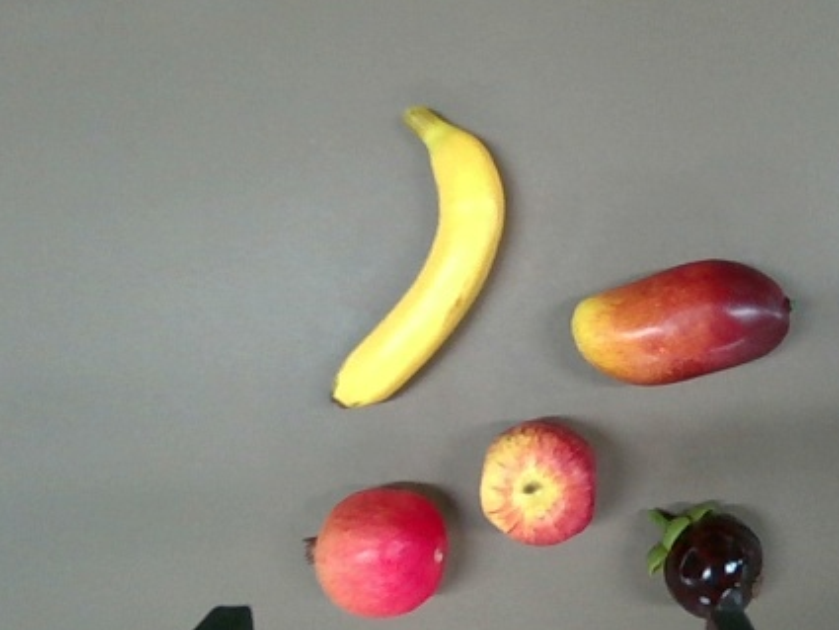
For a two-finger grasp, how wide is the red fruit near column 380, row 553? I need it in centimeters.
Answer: 7.9 cm
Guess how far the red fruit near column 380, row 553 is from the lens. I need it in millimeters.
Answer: 437 mm
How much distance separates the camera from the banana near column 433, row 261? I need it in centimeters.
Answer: 45.4 cm
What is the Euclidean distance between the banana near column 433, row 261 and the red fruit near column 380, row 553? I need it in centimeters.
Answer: 17.2 cm
